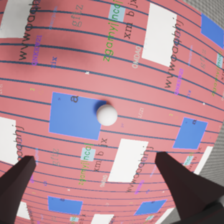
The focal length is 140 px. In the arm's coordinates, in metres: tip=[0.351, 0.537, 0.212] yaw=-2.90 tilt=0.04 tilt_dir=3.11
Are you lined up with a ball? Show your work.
Ball: at (106, 115)
Spot straight below the gripper: (89, 100)
Gap right in the image ~ 0.030 m
Gap up in the image ~ -0.022 m
Image right, in the arm's axes = (cos(yaw), sin(yaw)) = (cos(-2.90), sin(-2.90)) = (-0.971, -0.239)
Image up, in the arm's axes = (-sin(yaw), cos(yaw)) = (0.239, -0.971)
Move = gap right * image right + gap up * image up = 0.030 * (-0.971, -0.239) + (-0.022) * (0.239, -0.971) = (-0.034, 0.014) m
New position = tip + move = (0.351, 0.537) + (-0.034, 0.014) = (0.317, 0.551) m
Length of the move = sqrt((-0.034)**2 + 0.014**2) = 0.037 m
Lined up (within 0.02 m)? 0.037 >= 0.02, so no
